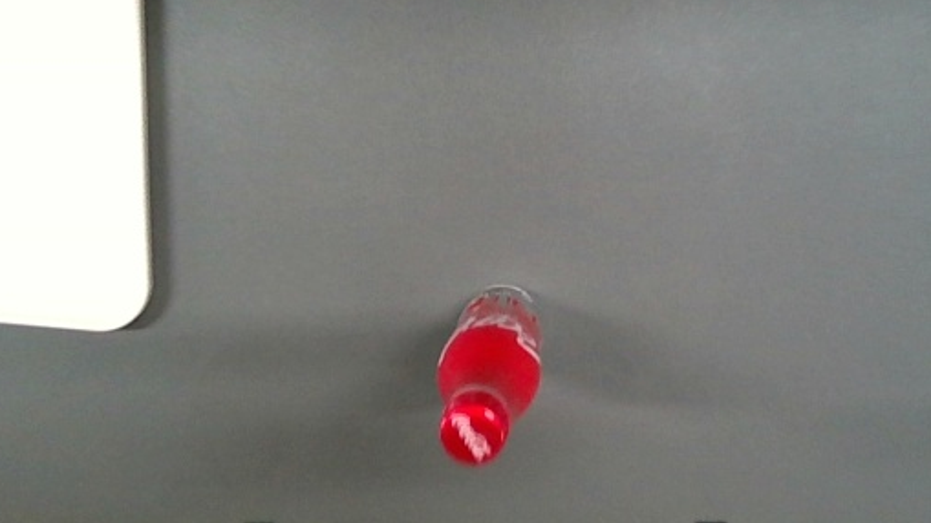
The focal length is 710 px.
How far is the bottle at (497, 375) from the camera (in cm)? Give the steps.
Actual size ≈ 4.7 cm
Opposite edges: (438, 375), (540, 375)
Size in the image = 540 - 438 = 102 px
Depth = focal length × actual size / size in the image = 710 × 4.7 / 102 = 32.7 cm
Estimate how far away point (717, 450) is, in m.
0.468
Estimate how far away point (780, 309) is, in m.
0.448
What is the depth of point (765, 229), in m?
0.439
